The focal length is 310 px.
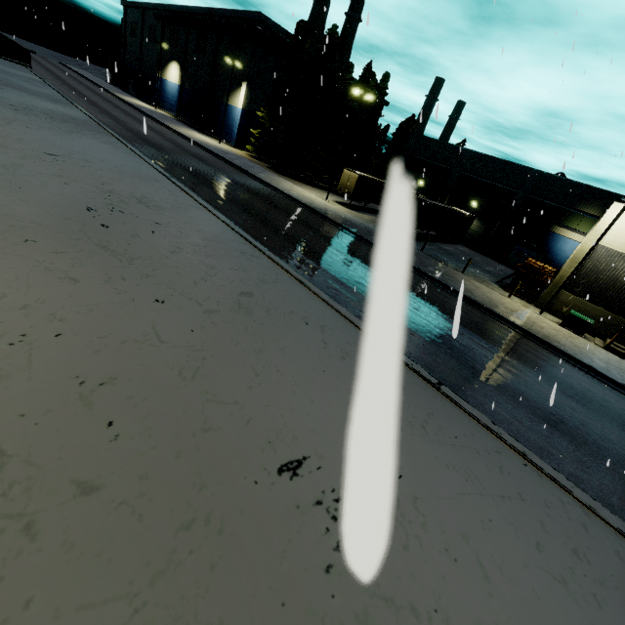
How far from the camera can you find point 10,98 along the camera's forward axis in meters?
3.06

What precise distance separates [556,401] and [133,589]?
47.2 feet

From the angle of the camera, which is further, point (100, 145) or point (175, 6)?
point (175, 6)

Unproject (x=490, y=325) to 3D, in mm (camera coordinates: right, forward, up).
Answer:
(9241, 16203, -684)

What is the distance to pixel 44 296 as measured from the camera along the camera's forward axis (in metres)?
0.91

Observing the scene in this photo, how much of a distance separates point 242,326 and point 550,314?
91.2 ft

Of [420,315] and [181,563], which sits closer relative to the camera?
[181,563]

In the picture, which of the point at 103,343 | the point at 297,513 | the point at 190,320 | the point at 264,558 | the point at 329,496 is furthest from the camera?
the point at 190,320

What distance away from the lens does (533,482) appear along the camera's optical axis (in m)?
0.94

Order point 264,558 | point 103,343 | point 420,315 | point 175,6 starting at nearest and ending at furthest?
point 264,558, point 103,343, point 420,315, point 175,6

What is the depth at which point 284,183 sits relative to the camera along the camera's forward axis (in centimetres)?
3269

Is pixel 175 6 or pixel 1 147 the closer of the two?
pixel 1 147

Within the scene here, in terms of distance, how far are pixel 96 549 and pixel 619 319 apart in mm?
28464

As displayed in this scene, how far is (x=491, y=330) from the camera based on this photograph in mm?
15602

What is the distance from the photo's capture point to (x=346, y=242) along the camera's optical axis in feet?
68.6

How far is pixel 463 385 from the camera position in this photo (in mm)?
10070

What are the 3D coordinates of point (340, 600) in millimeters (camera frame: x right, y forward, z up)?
(47, 533, -490)

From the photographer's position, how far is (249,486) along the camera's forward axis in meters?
0.64

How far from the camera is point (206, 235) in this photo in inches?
68.2

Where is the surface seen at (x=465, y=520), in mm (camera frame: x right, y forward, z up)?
(365, 746, -498)

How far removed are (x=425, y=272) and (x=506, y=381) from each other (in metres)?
10.1

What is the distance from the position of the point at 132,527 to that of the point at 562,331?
79.0 feet

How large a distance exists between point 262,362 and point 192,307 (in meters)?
0.35
